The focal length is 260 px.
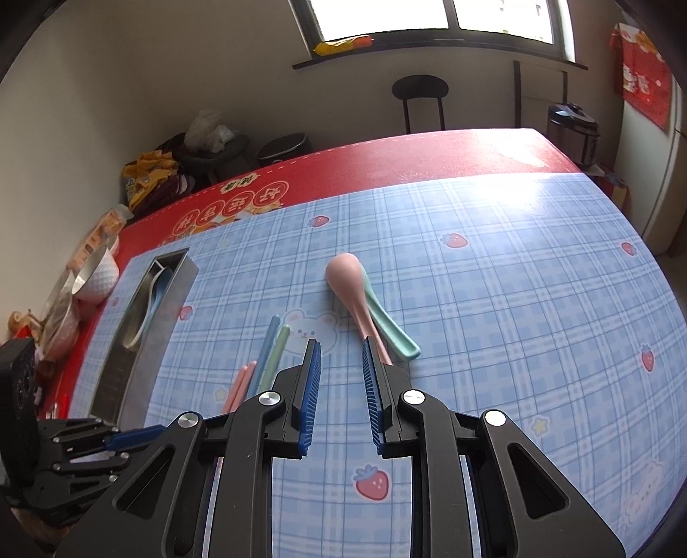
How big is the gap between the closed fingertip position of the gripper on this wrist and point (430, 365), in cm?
10.5

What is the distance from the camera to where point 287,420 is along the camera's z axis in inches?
2.87

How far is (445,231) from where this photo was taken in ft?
0.934

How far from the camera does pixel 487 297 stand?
0.721 feet

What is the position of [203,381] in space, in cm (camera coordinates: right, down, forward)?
(-14.4, 10.2, 24.3)

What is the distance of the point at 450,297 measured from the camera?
0.232 m

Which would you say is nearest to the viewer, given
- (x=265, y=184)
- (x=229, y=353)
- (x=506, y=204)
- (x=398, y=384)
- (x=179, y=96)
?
(x=398, y=384)

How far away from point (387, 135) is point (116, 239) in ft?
3.817

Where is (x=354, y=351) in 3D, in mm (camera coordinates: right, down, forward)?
(14, 57, 226)

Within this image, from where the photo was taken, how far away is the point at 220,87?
891 millimetres

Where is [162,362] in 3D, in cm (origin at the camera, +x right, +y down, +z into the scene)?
(-22.6, 9.9, 27.4)

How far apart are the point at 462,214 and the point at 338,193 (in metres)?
0.189

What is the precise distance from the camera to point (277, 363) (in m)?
0.236

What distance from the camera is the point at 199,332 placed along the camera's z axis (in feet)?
0.944

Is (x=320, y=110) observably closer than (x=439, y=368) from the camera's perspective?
No

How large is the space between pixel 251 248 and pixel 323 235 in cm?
10.8

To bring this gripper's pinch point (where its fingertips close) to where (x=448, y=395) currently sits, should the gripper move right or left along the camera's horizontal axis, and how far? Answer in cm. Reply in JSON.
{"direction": "right", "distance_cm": 8.3}

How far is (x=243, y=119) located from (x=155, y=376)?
47.53 inches

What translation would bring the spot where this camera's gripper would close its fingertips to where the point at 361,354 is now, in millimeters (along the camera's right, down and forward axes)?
(18, 23, 93)

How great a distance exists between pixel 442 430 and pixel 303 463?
15.9 cm

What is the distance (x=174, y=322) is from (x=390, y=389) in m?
0.329

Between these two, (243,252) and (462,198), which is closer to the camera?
(462,198)

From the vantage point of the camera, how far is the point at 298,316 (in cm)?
26.5

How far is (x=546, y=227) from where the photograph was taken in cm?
24.6

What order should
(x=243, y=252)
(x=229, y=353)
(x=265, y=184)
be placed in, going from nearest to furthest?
(x=229, y=353) → (x=243, y=252) → (x=265, y=184)

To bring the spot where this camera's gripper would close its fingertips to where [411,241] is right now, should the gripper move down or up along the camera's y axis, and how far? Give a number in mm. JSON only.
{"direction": "up", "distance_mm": 86}

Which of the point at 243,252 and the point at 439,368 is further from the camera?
the point at 243,252
